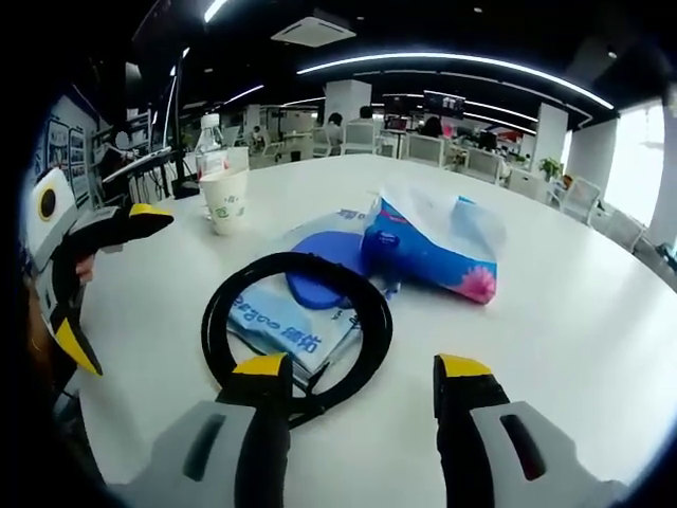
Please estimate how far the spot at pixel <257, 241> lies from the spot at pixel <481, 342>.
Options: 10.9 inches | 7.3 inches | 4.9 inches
10.9 inches

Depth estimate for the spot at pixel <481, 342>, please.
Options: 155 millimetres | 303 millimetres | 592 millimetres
155 millimetres

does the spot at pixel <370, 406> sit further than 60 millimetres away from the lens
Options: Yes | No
Yes

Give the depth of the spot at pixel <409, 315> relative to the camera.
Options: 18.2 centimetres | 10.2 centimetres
18.2 centimetres

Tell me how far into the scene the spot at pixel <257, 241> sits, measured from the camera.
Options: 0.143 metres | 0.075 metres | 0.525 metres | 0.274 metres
0.274 metres

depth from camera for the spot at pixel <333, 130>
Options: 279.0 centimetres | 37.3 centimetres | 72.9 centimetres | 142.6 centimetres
279.0 centimetres

